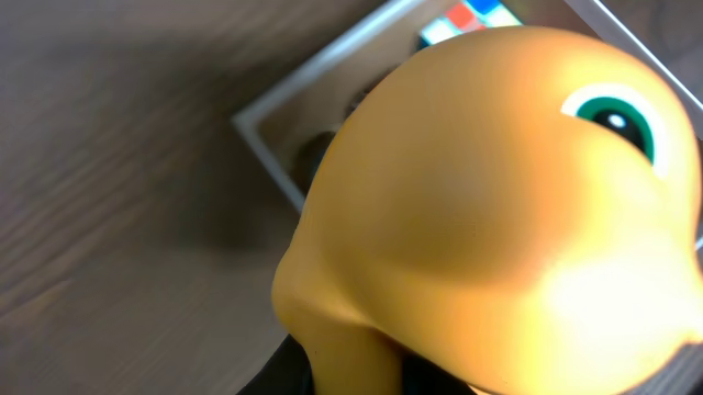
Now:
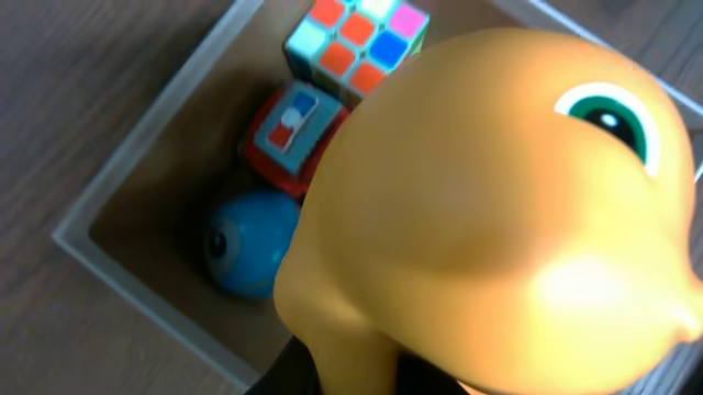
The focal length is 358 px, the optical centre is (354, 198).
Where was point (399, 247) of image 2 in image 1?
moved
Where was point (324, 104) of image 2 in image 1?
hidden
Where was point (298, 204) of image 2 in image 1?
hidden
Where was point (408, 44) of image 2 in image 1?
hidden
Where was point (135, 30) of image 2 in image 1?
[252, 20]
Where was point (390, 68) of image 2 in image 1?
hidden
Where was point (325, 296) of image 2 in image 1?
moved
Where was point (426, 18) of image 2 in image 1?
hidden
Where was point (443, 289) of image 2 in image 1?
moved
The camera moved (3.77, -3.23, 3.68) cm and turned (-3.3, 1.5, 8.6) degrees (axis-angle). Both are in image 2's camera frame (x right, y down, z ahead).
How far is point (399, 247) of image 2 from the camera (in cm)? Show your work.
In image 1: it moved, so can't triangulate
Estimated depth ~ 6.3 cm
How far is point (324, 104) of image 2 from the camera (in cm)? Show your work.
In image 1: hidden, so can't triangulate
Estimated depth ~ 16.9 cm
